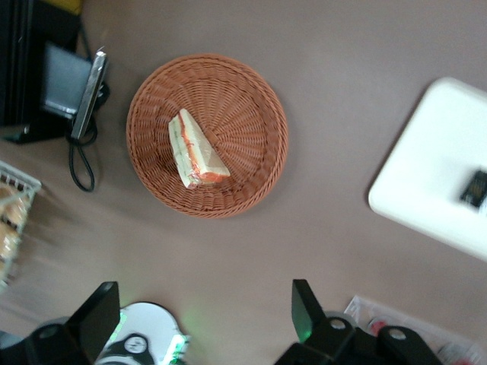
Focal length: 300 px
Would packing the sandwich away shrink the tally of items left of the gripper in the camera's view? yes
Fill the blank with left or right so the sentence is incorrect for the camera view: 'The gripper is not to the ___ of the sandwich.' right
